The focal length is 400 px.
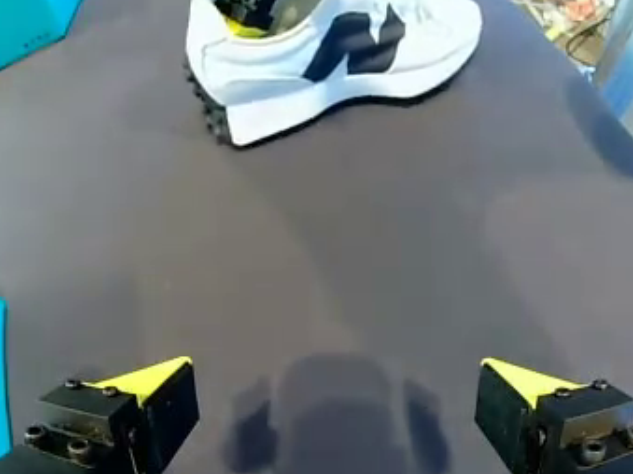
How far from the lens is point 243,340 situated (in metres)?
0.253

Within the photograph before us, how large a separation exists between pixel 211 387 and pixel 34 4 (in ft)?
1.827

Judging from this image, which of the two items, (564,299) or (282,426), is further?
(564,299)

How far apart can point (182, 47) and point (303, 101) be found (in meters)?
0.203

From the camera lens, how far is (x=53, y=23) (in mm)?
421

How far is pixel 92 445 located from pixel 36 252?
0.308 meters

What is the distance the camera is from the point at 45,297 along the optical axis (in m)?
0.269

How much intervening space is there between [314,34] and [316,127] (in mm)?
87

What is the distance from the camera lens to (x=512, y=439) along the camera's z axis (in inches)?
3.12

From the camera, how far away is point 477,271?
0.266 meters

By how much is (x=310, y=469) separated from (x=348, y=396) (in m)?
0.053

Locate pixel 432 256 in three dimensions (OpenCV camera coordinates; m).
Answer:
(0.082, 0.014, 0.273)

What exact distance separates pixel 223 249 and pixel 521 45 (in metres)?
0.404

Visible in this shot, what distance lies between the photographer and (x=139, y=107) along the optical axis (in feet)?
1.178

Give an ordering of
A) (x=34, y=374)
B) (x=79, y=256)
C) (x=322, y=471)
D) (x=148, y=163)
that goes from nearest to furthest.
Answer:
(x=322, y=471), (x=34, y=374), (x=79, y=256), (x=148, y=163)

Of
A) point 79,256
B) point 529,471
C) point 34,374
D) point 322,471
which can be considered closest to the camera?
point 529,471

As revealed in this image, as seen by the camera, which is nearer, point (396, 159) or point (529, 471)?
point (529, 471)

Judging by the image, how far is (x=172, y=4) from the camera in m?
0.455

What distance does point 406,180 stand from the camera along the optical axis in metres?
0.303

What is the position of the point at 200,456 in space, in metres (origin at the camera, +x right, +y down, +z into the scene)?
(-0.075, 0.141, 0.218)

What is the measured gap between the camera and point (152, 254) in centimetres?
28.3

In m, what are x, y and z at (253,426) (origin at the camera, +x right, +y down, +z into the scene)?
(-0.041, 0.119, 0.227)

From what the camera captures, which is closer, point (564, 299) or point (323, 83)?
point (564, 299)
